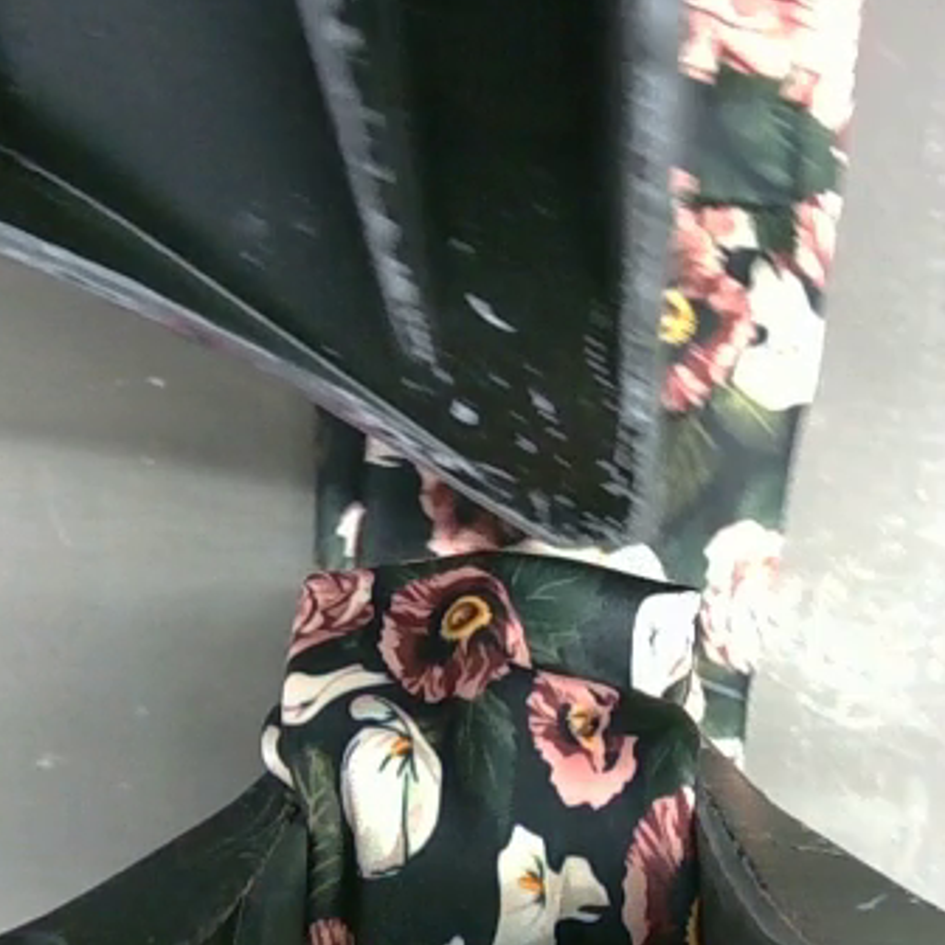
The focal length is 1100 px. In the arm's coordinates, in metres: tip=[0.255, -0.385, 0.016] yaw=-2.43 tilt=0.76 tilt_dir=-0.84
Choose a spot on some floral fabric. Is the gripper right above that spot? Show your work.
Floral fabric: pixel (482, 743)
Spot straight below the gripper: (508, 744)
Gap right in the image ~ -0.002 m
Gap up in the image ~ 0.010 m
Image right, in the arm's axes = (cos(yaw), sin(yaw)) = (cos(-2.43), sin(-2.43)) = (-0.757, -0.653)
Image up, in the arm's axes = (-sin(yaw), cos(yaw)) = (0.653, -0.757)
Move = gap right * image right + gap up * image up = -0.002 * (-0.757, -0.653) + 0.010 * (0.653, -0.757) = (0.008, -0.006) m
New position = tip + move = (0.255, -0.385) + (0.008, -0.006) = (0.263, -0.391) m
Distance to move = sqrt(0.008**2 + (-0.006)**2) = 0.010 m
Lined up (within 0.02 m)? 0.010 < 0.02, so yes
